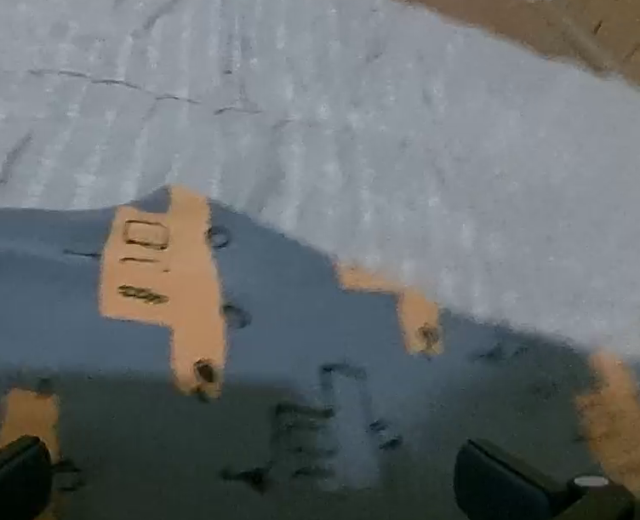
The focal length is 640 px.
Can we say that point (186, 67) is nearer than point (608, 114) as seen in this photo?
Yes

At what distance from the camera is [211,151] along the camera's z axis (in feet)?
0.982

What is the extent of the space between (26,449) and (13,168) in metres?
0.164

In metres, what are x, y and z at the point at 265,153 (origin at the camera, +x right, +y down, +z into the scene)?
(-0.027, -0.053, 0.313)

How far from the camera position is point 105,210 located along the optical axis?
224mm

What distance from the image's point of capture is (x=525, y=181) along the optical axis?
0.389 metres

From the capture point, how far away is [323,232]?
0.916 ft

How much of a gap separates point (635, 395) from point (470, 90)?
271mm

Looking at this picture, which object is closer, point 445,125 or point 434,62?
point 445,125

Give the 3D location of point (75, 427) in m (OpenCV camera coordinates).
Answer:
(-0.067, 0.046, 0.160)

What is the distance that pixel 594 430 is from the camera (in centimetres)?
23.4

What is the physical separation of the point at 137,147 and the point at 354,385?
0.153 meters

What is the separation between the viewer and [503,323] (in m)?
0.264

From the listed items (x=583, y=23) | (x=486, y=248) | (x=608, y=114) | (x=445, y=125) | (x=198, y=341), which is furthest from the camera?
(x=583, y=23)

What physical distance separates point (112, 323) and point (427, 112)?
0.275 meters

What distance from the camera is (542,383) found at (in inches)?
9.64

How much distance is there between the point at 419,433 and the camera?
20.5 centimetres

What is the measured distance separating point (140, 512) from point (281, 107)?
0.253 m

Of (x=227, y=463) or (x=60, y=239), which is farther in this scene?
(x=60, y=239)

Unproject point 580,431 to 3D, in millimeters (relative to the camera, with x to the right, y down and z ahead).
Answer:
(105, 66, 230)

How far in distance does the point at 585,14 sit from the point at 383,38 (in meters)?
1.016

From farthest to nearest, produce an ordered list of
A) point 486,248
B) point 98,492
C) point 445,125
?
point 445,125 → point 486,248 → point 98,492

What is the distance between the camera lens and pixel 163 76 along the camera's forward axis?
1.117 ft
